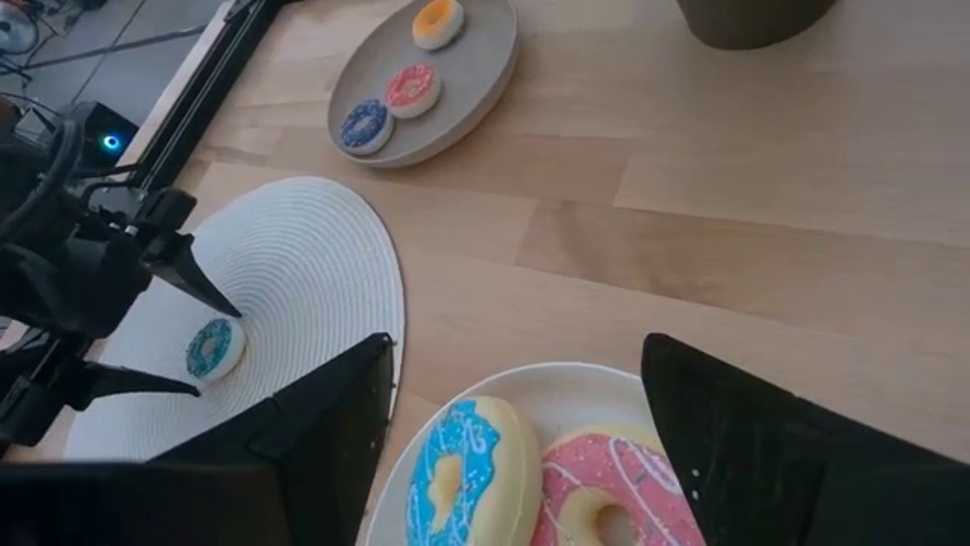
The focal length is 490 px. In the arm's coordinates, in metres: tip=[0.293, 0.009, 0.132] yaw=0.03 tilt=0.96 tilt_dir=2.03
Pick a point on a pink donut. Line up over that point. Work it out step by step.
Pink donut: pixel (616, 493)
Where the gripper would land: (672, 442)
Gap right in the picture ~ -0.019 m
Gap up in the picture ~ -0.022 m
Picture right, in the arm's axes = (cos(yaw), sin(yaw)) = (cos(0.03), sin(0.03)) = (1.000, 0.030)
Picture up, in the arm's axes = (-sin(yaw), cos(yaw)) = (-0.030, 1.000)
Move = gap right * picture right + gap up * picture up = -0.019 * (1.000, 0.030) + (-0.022) * (-0.030, 1.000) = (-0.018, -0.023) m
Goal = tip + move = (0.293, 0.009) + (-0.018, -0.023) = (0.275, -0.014) m
Distance to move = sqrt((-0.018)**2 + (-0.023)**2) = 0.029 m
Lined up before moving (within 0.02 m)? 0.029 >= 0.02, so no
